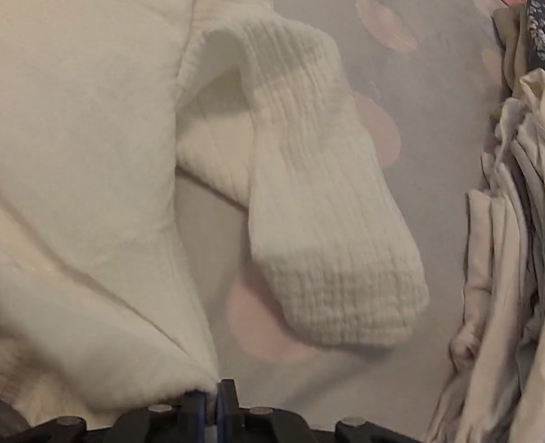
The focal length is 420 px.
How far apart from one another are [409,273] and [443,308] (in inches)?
4.25

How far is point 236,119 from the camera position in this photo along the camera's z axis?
0.286 m

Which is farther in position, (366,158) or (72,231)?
(366,158)

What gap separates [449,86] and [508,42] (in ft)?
0.601

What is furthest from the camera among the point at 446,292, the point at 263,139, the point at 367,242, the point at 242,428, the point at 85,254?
the point at 446,292

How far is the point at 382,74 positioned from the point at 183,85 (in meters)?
0.206

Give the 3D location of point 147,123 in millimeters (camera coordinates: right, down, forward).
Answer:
(-64, -53, 214)

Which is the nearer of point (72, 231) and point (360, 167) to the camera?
point (72, 231)

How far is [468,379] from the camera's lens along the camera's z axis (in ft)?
0.931

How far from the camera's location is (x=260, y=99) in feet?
0.896

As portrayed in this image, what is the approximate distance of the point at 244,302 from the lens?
25.5 cm

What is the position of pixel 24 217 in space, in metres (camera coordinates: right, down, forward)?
(-0.101, -0.005, 0.154)

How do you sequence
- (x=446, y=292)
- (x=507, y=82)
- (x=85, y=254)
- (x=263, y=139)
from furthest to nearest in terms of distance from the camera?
(x=507, y=82), (x=446, y=292), (x=263, y=139), (x=85, y=254)

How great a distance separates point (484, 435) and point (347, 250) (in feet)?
0.579

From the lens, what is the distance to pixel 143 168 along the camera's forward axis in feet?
0.656

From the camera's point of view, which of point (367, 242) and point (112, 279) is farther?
point (367, 242)

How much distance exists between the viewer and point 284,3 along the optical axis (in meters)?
0.354

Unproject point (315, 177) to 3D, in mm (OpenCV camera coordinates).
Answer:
(26, -27, 253)

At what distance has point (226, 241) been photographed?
0.263m

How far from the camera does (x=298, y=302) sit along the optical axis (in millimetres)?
237

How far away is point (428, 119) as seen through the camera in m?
0.370

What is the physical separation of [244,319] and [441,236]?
18.3 centimetres

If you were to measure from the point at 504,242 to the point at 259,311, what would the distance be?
8.02 inches
